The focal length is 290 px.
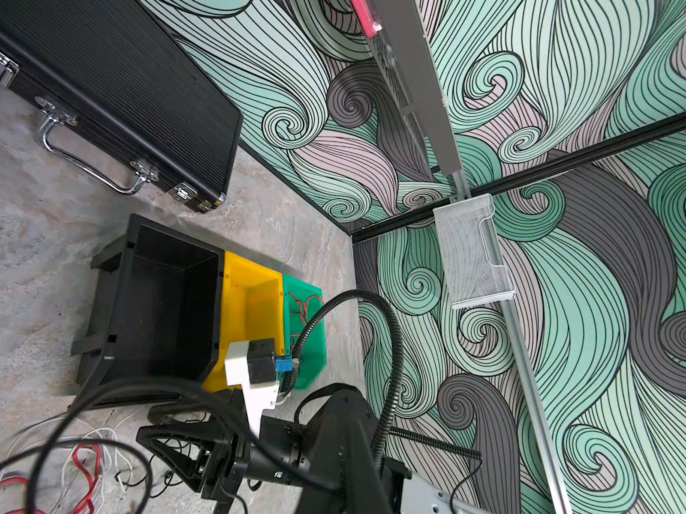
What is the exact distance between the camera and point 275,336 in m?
0.46

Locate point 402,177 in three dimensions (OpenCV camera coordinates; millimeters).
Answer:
(169, -209, 832)

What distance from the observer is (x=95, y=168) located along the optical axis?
356 mm

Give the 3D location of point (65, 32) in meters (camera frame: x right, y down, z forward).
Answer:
(-0.294, -0.223, 0.306)

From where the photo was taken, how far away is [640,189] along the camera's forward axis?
0.70 metres

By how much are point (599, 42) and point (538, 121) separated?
0.538 feet

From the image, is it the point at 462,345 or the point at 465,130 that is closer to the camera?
the point at 465,130

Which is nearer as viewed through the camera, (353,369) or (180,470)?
(180,470)

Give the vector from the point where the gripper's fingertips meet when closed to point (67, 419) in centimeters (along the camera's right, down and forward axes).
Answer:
(-25.7, 8.9, 17.0)

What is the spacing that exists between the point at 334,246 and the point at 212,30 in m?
0.55

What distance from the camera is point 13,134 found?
0.30m

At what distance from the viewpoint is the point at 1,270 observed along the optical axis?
0.861 ft

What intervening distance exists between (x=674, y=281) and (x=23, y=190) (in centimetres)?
109.3

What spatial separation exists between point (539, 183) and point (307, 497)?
38.26 inches

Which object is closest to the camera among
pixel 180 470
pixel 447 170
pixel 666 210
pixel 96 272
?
pixel 180 470

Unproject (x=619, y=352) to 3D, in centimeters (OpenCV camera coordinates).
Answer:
(60.3, 19.6, 63.7)

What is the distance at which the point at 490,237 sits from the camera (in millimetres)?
762

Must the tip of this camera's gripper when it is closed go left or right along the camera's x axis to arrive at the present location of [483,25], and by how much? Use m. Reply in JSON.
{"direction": "right", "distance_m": 0.237}

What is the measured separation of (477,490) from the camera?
2.273 feet

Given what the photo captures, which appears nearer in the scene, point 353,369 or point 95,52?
point 95,52

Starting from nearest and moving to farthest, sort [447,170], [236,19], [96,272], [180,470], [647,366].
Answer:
[180,470] → [96,272] → [236,19] → [447,170] → [647,366]

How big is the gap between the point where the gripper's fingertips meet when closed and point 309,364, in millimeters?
483

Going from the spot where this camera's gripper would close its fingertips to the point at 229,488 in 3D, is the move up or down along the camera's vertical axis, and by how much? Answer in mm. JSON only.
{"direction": "down", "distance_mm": 142}

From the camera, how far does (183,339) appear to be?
1.234ft

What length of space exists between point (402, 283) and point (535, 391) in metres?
0.43

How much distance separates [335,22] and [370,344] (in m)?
0.78

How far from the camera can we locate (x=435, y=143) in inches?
19.51
